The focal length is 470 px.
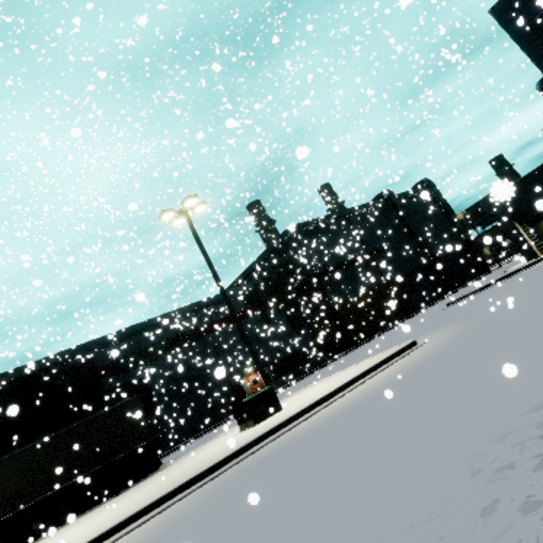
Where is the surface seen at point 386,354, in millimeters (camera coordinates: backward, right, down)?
(-19202, 4448, 3129)

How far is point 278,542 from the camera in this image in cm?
547

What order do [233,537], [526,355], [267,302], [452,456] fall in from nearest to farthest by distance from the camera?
[452,456], [233,537], [526,355], [267,302]

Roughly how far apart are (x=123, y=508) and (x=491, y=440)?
12.5 metres

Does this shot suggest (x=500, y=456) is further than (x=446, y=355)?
No

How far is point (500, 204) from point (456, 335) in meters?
21.1

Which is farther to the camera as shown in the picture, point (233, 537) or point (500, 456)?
point (233, 537)

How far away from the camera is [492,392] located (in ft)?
22.4

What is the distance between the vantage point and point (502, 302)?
60.8 ft

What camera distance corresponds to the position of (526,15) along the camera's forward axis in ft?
92.5

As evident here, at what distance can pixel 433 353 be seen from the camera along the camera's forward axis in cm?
1452

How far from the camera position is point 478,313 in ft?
62.8

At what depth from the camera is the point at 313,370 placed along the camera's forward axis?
47.5 metres

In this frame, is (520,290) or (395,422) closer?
(395,422)

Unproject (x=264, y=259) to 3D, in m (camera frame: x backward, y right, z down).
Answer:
(-63.31, -1.17, -1.87)

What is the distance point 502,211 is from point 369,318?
2665 centimetres

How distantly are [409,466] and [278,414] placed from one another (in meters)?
13.1

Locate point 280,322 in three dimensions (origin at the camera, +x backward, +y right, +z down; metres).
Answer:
(-49.01, 0.73, 4.95)

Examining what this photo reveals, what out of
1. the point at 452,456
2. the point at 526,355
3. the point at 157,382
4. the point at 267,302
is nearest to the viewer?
the point at 452,456

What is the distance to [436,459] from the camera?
5.39 meters

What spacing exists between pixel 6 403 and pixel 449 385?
2588 centimetres

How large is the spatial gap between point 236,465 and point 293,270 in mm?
47394

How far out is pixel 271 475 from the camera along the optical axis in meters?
9.25
